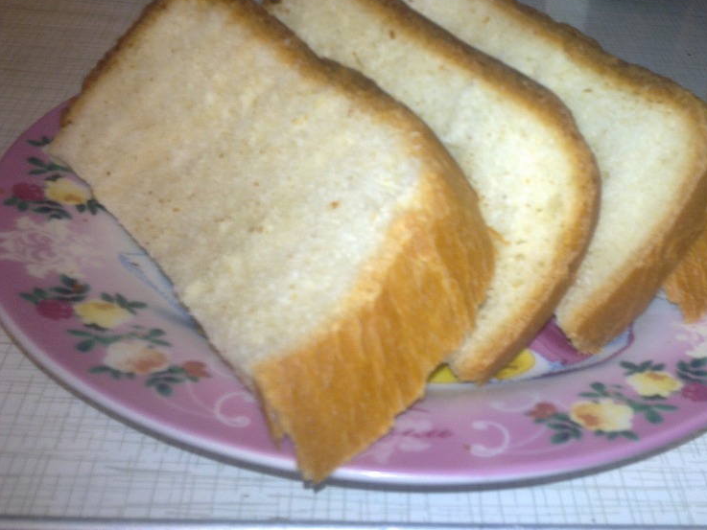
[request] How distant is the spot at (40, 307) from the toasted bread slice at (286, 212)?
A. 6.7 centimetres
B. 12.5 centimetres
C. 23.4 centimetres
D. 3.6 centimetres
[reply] A.
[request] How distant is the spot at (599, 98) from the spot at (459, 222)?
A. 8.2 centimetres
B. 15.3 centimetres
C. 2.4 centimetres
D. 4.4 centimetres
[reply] A.
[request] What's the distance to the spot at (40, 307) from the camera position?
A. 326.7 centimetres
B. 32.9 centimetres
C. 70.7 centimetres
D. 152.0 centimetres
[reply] B.
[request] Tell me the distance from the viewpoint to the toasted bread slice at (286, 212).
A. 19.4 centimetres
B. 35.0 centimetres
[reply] B.
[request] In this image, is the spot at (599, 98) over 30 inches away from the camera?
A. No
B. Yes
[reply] A.
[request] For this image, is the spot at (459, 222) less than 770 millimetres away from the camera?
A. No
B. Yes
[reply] B.
